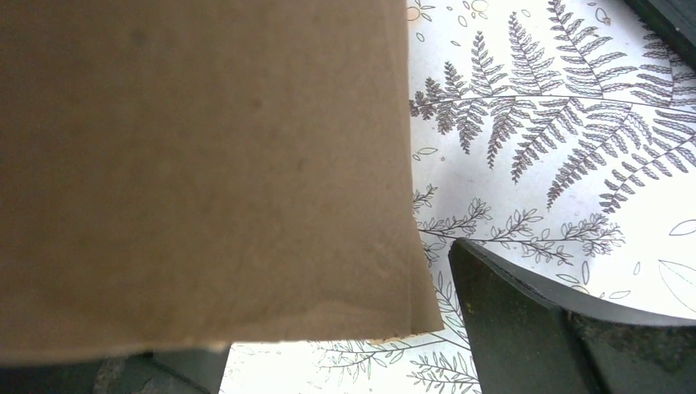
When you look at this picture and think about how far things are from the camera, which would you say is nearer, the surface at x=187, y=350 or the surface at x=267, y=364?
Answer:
the surface at x=187, y=350
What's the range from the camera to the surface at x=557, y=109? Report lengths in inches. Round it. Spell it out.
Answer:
six inches
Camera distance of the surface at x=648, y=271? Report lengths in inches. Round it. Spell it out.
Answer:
six inches
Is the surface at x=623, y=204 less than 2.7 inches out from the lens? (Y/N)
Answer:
N
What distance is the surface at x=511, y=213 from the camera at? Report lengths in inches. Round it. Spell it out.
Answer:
six inches
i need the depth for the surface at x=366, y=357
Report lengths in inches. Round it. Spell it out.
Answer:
seven inches
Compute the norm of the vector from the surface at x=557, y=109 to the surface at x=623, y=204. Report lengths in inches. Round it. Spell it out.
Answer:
two inches
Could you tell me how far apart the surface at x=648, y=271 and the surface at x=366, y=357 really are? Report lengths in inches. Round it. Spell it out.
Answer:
five inches
